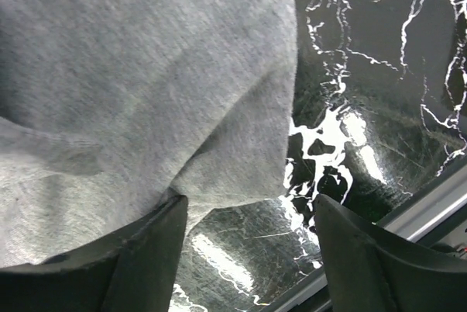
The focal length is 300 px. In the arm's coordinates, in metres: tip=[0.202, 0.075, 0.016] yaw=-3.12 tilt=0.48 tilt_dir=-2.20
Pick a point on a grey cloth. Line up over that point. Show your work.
Grey cloth: at (147, 84)
Spot straight below the gripper: (247, 202)
Error right in the image ≈ -0.038 m
Error up in the image ≈ 0.060 m
Image right, in the arm's axes = (cos(yaw), sin(yaw)) = (cos(-3.12), sin(-3.12)) = (-1.000, -0.022)
Image up, in the arm's axes = (-sin(yaw), cos(yaw)) = (0.022, -1.000)
Move = error right × image right + error up × image up = -0.038 × (-1.000, -0.022) + 0.060 × (0.022, -1.000) = (0.039, -0.059) m
New position = tip + move = (0.202, 0.075) + (0.039, -0.059) = (0.241, 0.016) m
Distance to move = √(0.039² + (-0.059)²) = 0.071 m
Lined up to begin with (within 0.02 m)? 0.071 ≥ 0.02, so no
